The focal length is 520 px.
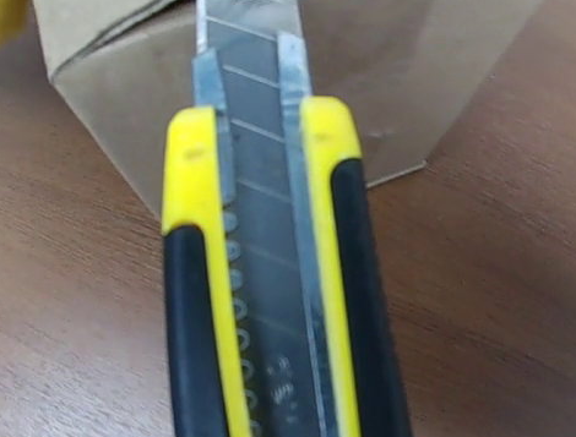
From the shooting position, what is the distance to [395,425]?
6.1cm

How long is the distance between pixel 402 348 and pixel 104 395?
0.15m

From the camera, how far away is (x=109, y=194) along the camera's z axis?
25.7cm

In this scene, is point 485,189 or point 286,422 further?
point 485,189

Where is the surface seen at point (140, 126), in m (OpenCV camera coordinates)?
(-0.037, -0.024, 0.126)

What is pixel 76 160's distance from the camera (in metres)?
0.26

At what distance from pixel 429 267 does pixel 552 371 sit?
0.09m

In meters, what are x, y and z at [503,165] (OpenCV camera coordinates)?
(0.115, -0.032, 0.262)

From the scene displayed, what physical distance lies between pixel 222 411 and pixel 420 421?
0.20 metres

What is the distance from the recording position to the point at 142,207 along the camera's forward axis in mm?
255

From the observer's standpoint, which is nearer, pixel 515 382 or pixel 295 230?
pixel 295 230

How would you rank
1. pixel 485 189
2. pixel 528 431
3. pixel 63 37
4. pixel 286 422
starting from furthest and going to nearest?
pixel 485 189 → pixel 528 431 → pixel 63 37 → pixel 286 422

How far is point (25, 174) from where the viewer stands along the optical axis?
10.30 inches

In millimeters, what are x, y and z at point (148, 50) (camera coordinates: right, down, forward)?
(-29, -35, 98)

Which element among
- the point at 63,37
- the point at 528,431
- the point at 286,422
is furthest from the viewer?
the point at 528,431

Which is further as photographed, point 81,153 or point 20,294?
point 81,153

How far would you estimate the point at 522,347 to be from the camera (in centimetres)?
23.6

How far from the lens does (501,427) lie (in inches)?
8.86

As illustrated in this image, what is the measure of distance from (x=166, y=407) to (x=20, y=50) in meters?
0.24

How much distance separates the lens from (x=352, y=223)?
70 millimetres

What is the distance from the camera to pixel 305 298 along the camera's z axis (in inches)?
2.70

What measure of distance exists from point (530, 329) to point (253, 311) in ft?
0.71

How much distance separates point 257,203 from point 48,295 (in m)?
0.21
